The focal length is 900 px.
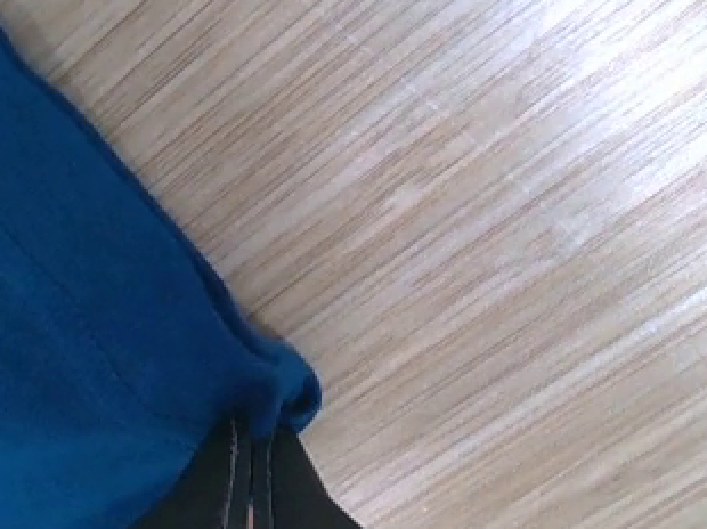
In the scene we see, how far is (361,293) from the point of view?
143 millimetres

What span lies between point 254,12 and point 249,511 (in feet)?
0.222

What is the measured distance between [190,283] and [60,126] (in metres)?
0.030

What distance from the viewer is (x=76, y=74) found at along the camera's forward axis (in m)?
0.127

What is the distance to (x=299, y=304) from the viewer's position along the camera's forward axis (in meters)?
0.142

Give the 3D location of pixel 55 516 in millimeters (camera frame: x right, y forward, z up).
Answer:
(-54, 154, -45)

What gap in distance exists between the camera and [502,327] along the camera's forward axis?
14.6 centimetres

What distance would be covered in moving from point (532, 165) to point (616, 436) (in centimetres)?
5.2

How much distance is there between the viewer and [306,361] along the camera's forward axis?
0.146 m

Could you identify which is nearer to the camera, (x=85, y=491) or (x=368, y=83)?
(x=368, y=83)

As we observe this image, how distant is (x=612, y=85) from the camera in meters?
0.134

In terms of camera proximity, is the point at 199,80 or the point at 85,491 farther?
the point at 85,491

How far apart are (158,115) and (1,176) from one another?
2.5 cm

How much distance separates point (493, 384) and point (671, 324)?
3.0 cm

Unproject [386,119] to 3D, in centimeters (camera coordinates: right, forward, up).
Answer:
(0.4, 13.3, 2.1)

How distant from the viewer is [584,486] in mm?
159

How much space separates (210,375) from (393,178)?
42 mm

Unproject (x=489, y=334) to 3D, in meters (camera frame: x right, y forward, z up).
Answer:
(0.022, 0.147, -0.011)

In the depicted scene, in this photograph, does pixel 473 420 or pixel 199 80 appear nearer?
pixel 199 80

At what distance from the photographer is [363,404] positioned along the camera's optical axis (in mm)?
150

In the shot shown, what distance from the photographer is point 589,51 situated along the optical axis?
132 millimetres
